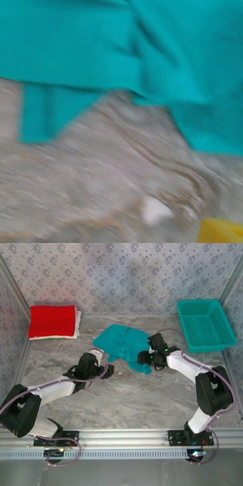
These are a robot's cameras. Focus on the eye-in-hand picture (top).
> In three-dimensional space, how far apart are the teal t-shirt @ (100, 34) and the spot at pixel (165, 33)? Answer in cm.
It's about 4.7 centimeters.
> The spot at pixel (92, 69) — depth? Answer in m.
Roughly 0.211 meters.
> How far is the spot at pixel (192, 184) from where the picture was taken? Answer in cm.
Around 22.0 centimeters.
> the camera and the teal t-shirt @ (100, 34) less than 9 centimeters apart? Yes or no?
No
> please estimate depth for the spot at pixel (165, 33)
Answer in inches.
The spot at pixel (165, 33) sits about 8.4 inches away.
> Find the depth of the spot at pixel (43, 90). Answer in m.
0.210 meters.
